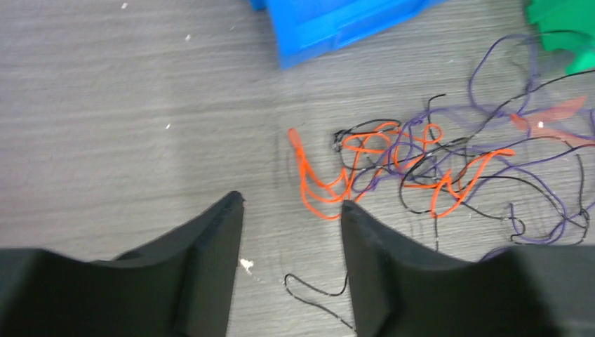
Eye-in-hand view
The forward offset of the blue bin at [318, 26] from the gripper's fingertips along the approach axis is 4 inches.
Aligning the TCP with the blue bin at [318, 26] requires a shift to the right.
